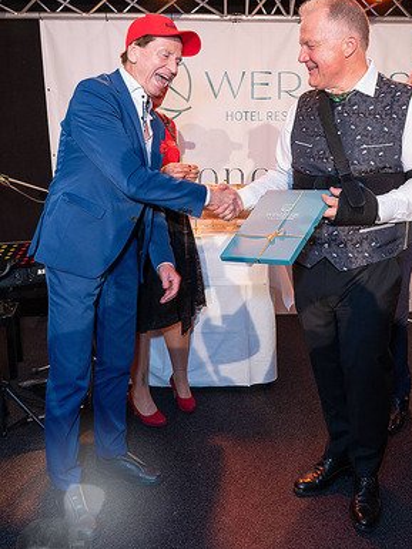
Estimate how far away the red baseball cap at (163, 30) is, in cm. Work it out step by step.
Endpoints: (127, 31), (200, 39)
Physical size ≈ 24.4 cm
Size in the image = sqrt((200 - 127)^2 + (39 - 31)^2) = 73 px
Focal length ≈ 500 px
Distance = focal length * physical size / size in the image = 500 * 24.4 / 73 = 167.1 cm
